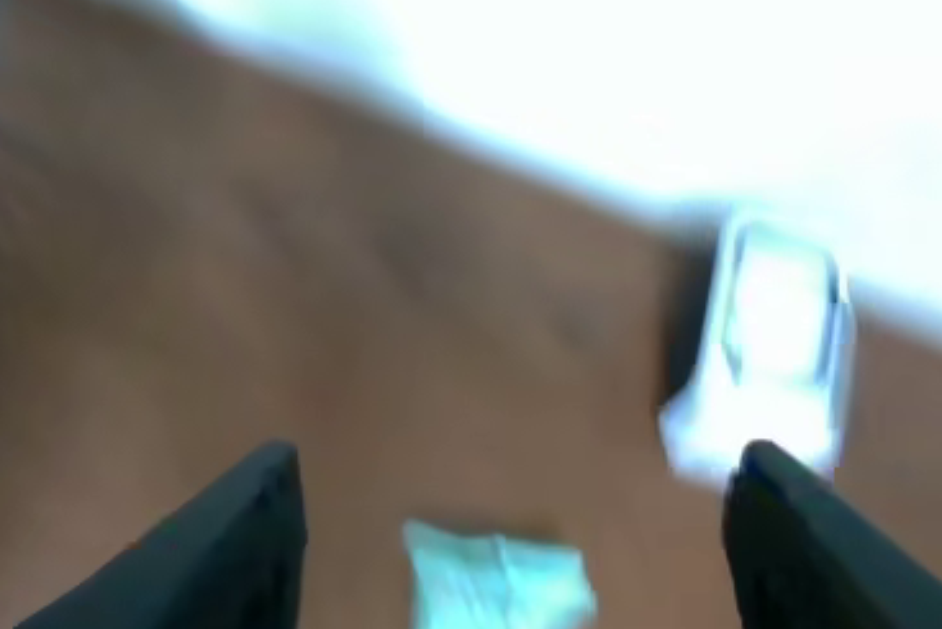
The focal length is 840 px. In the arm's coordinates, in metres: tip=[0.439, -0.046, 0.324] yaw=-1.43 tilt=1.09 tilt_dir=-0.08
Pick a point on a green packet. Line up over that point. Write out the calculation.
Green packet: pixel (501, 589)
Where the gripper would land: below the image
Gap right in the image ≈ 0.136 m
Gap up in the image ≈ 0.040 m
Image right, in the arm's axes = (cos(yaw), sin(yaw)) = (cos(-1.43), sin(-1.43)) = (0.140, -0.990)
Image up, in the arm's axes = (-sin(yaw), cos(yaw)) = (0.990, 0.140)
Move = gap right × image right + gap up × image up = 0.136 × (0.140, -0.990) + 0.040 × (0.990, 0.140) = (0.059, -0.129) m
Target = tip + move = (0.439, -0.046) + (0.059, -0.129) = (0.498, -0.175) m
Length of the move = √(0.059² + (-0.129)²) = 0.142 m
Already lined up (within 0.02 m)? 0.142 ≥ 0.02, so no
